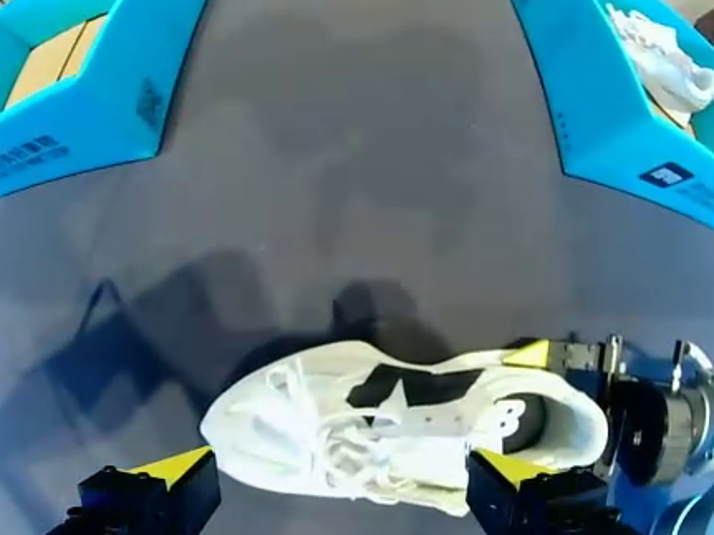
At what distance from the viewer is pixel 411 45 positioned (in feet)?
1.07

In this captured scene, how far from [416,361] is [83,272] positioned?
333 mm

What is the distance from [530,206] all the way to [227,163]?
285mm

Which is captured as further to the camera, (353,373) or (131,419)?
(131,419)

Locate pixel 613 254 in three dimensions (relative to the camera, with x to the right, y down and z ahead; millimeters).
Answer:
(280, -26, 309)

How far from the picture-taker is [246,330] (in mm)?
277

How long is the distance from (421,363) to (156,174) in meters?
0.30

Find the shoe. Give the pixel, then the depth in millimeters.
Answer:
[405,429], 181 millimeters

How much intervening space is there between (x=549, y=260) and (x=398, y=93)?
21.6 cm

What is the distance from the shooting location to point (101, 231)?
0.28 m

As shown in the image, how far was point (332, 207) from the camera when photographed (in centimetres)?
29.5

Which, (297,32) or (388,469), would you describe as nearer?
(388,469)

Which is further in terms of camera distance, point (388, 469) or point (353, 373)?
point (353, 373)

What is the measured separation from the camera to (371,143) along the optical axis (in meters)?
0.31

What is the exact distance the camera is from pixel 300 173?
0.30m

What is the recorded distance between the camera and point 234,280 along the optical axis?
28.2 cm

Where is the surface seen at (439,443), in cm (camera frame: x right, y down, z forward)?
(4.9, 10.0, 18.0)

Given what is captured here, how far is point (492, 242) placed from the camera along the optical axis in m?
0.30
